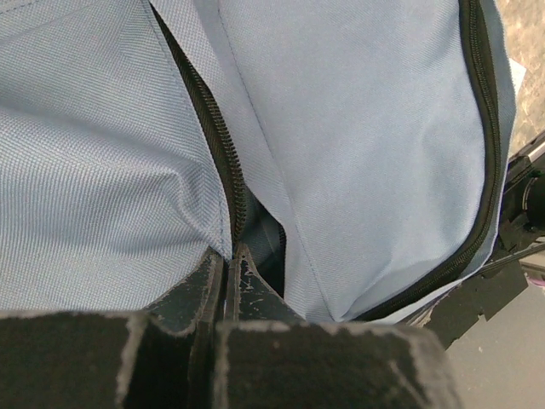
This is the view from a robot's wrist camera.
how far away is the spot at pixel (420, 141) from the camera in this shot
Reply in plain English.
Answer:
Roughly 25.9 centimetres.
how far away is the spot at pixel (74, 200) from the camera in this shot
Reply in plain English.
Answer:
Roughly 14.2 centimetres.
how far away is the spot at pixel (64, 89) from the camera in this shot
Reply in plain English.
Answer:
Roughly 15.0 centimetres.
